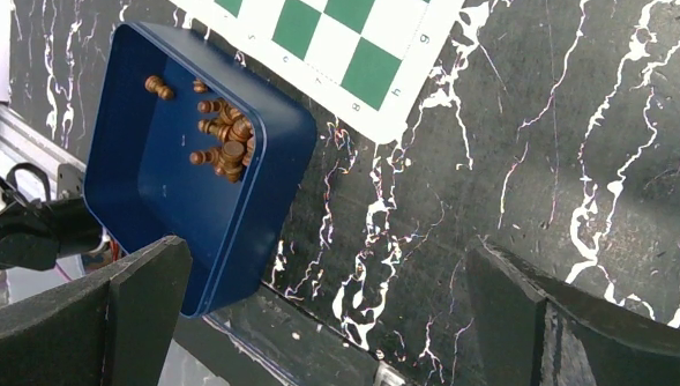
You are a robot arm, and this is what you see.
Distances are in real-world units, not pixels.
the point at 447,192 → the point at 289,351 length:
20.5 cm
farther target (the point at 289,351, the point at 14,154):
the point at 14,154
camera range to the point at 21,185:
67.9 cm
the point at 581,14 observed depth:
25.5 cm
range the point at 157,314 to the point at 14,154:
70.0 cm
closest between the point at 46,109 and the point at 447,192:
the point at 447,192
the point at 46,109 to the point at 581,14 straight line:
60.5 cm
